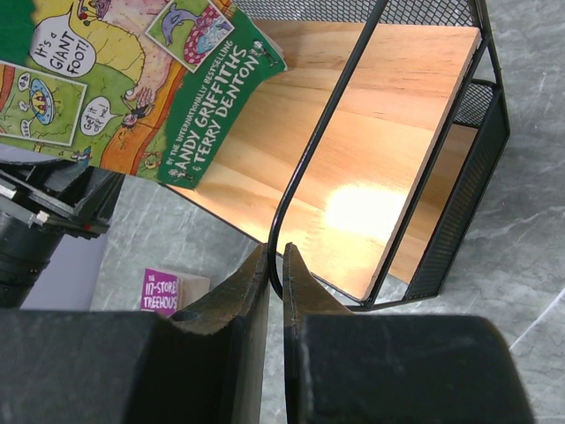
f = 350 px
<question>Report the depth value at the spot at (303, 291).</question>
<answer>91 mm</answer>
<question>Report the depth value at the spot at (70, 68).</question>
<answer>180 mm</answer>
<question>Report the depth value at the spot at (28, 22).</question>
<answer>159 mm</answer>
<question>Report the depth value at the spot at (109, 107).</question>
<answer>203 mm</answer>
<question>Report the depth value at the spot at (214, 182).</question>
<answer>267 mm</answer>
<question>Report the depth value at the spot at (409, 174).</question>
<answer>178 mm</answer>
